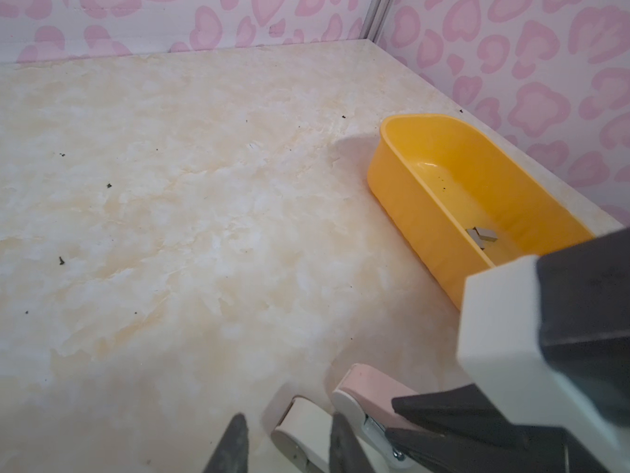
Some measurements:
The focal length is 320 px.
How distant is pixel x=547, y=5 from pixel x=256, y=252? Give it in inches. 24.9 in
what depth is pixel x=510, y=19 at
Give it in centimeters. 60.3 cm
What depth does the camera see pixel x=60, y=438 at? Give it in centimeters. 16.0 cm
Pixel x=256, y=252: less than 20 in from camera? yes
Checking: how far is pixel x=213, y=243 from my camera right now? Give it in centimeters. 27.3 cm
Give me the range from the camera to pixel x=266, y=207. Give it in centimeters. 31.9 cm
